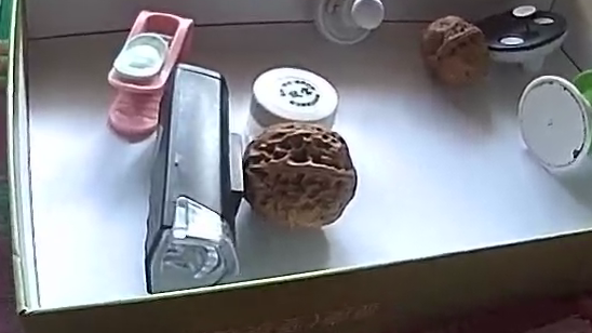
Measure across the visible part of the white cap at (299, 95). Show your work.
True size ≈ 2.7 cm
Endpoints: (252, 99), (336, 93)
Size in pixels = √((336 − 252)² + (99 − 93)²) = 84 px
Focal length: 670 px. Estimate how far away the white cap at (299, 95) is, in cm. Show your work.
Depth = focal length × true size / size in pixels = 670 × 2.7 / 84 = 21.5 cm
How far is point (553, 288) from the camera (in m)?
0.187
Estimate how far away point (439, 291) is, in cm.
16.1
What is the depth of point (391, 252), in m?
0.195
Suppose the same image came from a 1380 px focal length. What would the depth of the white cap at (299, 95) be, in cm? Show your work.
Depth = focal length × true size / size in pixels = 1380 × 2.7 / 84 = 44.4 cm
